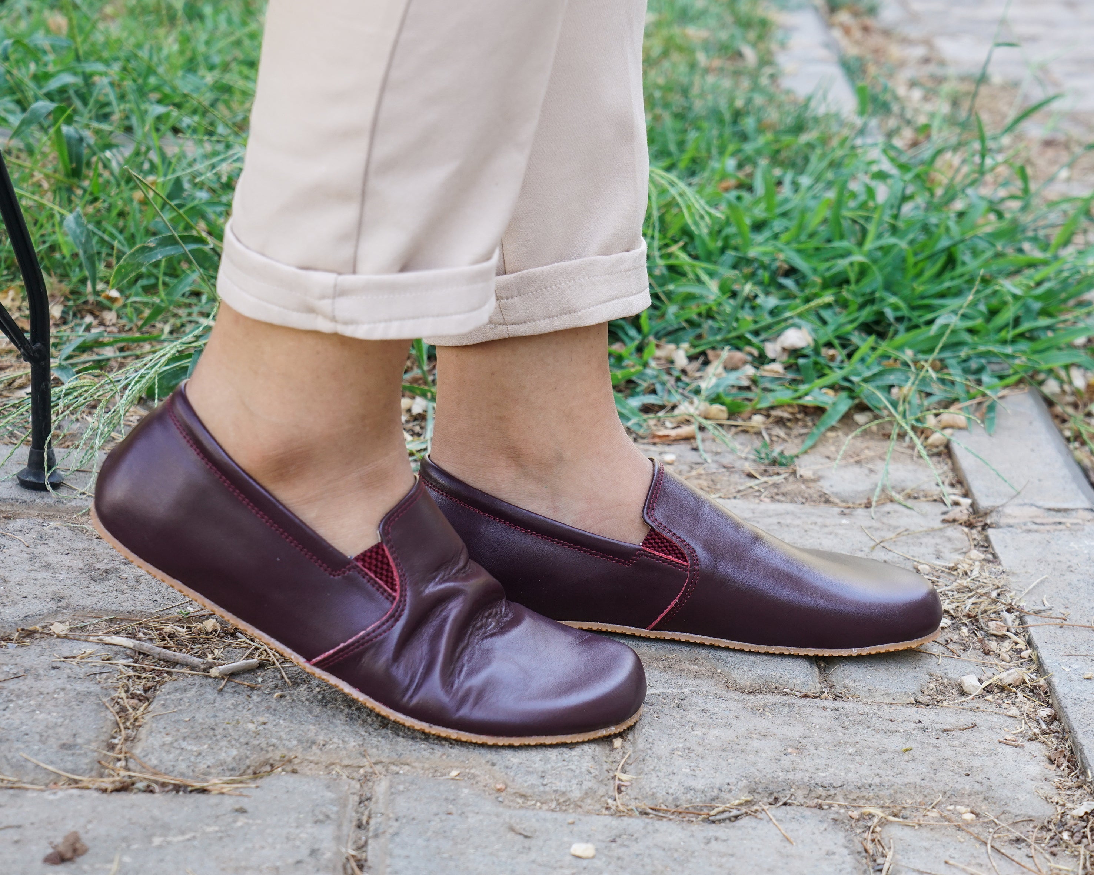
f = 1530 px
Work out how far the rolled trouser cuff at (357, 296) is from the tan rubber outsole at (345, 685). Report lengths in cm. Answer in JSON.
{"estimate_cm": 18.7}
Report the point-to-point distance between the smooth leather upper at (353, 608) and the spot at pixel (138, 538). Report lengths in cm. Answer in JSON.
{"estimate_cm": 10.0}
Estimate the camera's range to the tan rubber outsole at (345, 685). Report lengths in cm. Answer in JSON.
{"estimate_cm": 69.0}
In this image, which is closer: the spot at pixel (9, 434) or the rolled trouser cuff at (357, 296)? Answer in JSON.
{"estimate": "rolled trouser cuff at (357, 296)"}
What distance is the smooth leather upper at (353, 608) from the camera at? Report lengths in cm. Answer in JSON.
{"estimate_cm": 68.4}
whats closer to the camera the spot at pixel (111, 584) or the spot at pixel (138, 538)
Answer in JSON.
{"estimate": "spot at pixel (138, 538)"}
Along the viewing direction, how far away is the spot at pixel (416, 62)? Report lengths in cm. Answer in JSON.
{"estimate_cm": 58.7}
